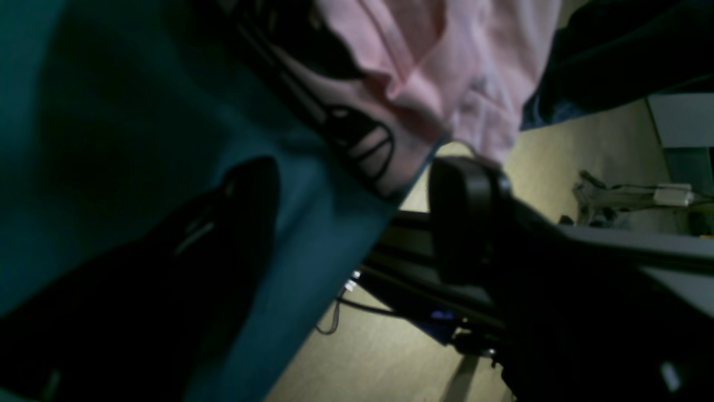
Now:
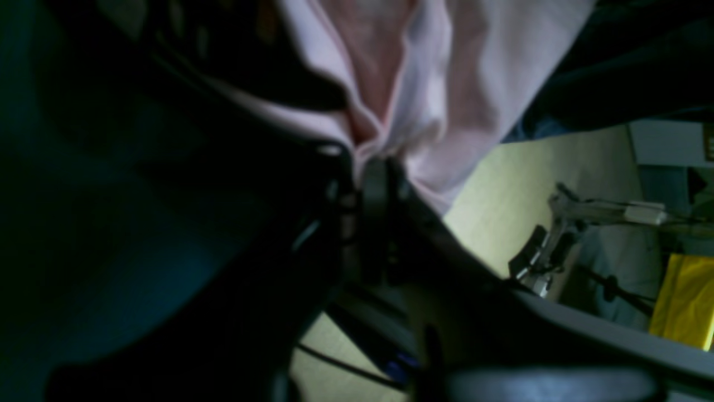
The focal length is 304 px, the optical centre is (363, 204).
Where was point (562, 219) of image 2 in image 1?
[589, 207]
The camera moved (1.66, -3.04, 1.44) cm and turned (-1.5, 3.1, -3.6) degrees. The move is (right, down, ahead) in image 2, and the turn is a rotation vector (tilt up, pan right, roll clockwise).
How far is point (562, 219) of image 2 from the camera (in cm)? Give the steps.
Same point in image 1: (589, 207)
Lens distortion: small
Without the rotation = (589, 207) rotated by (1.5, -3.1, 3.6) degrees = (564, 212)
Shift in y = 212 - 219 = -7 px, too small to triangulate
Depth by eye: about 154.7 cm
